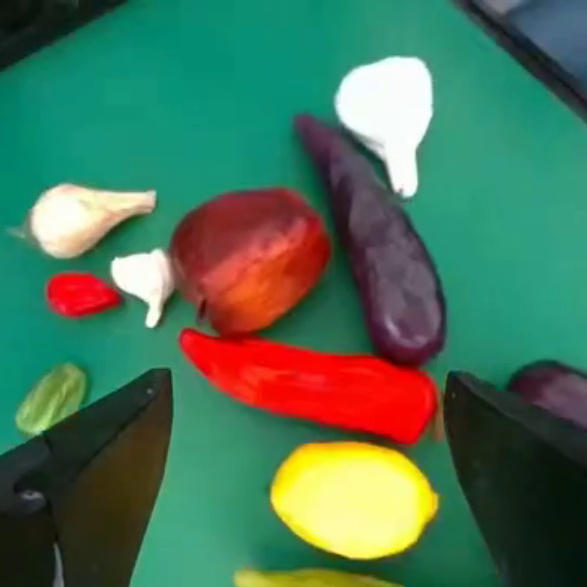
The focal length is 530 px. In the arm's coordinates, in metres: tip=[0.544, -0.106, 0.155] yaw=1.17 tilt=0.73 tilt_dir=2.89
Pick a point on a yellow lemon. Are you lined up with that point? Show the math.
Yellow lemon: at (354, 499)
Going straight down, the gripper lands at: (331, 449)
Gap right in the picture ≈ 0.008 m
Gap up in the picture ≈ -0.019 m
Picture right, in the arm's axes = (cos(yaw), sin(yaw)) = (cos(1.17), sin(1.17)) = (0.390, 0.921)
Picture up, in the arm's axes = (-sin(yaw), cos(yaw)) = (-0.921, 0.390)
Move = gap right · picture right + gap up · picture up = 0.008 · (0.390, 0.921) + (-0.019) · (-0.921, 0.390) = (0.021, 0.000) m
Goal = tip + move = (0.544, -0.106) + (0.021, 0.000) = (0.565, -0.106) m
Distance to move = √(0.021² + 0.000²) = 0.021 m
Lined up (within 0.02 m)? 0.021 ≥ 0.02, so no
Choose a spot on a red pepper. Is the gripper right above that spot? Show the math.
Red pepper: at (308, 379)
Going straight down, the gripper lands at: (331, 449)
Gap right in the picture ≈ -0.010 m
Gap up in the picture ≈ 0.033 m
Picture right, in the arm's axes = (cos(yaw), sin(yaw)) = (cos(1.17), sin(1.17)) = (0.390, 0.921)
Picture up, in the arm's axes = (-sin(yaw), cos(yaw)) = (-0.921, 0.390)
Move = gap right · picture right + gap up · picture up = -0.010 · (0.390, 0.921) + 0.033 · (-0.921, 0.390) = (-0.034, 0.004) m
Goal = tip + move = (0.544, -0.106) + (-0.034, 0.004) = (0.510, -0.102) m
Distance to move = √((-0.034)² + 0.004²) = 0.034 m
Lined up (within 0.02 m)? 0.034 ≥ 0.02, so no
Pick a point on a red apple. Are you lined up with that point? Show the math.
Red apple: at (248, 273)
Going straight down, the gripper lands at: (331, 449)
Gap right in the picture ≈ -0.034 m
Gap up in the picture ≈ 0.077 m
Picture right, in the arm's axes = (cos(yaw), sin(yaw)) = (cos(1.17), sin(1.17)) = (0.390, 0.921)
Picture up, in the arm's axes = (-sin(yaw), cos(yaw)) = (-0.921, 0.390)
Move = gap right · picture right + gap up · picture up = -0.034 · (0.390, 0.921) + 0.077 · (-0.921, 0.390) = (-0.084, -0.001) m
Goal = tip + move = (0.544, -0.106) + (-0.084, -0.001) = (0.460, -0.107) m
Distance to move = √((-0.084)² + (-0.001)²) = 0.084 m
Lined up (within 0.02 m)? 0.084 ≥ 0.02, so no
